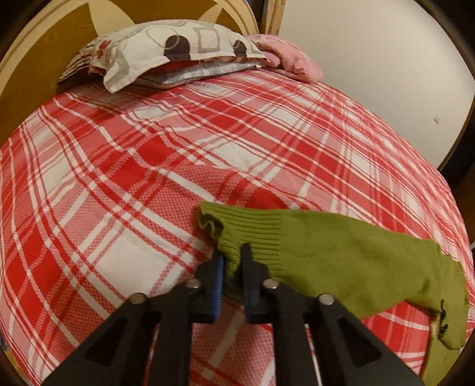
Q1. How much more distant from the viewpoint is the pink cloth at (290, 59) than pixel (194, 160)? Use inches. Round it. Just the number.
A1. 16

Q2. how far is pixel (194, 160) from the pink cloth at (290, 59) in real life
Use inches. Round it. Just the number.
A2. 30

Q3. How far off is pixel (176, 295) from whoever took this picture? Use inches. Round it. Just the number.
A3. 3

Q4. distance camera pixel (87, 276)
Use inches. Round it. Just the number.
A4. 4

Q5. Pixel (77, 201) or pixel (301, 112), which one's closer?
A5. pixel (77, 201)

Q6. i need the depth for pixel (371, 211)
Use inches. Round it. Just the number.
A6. 8

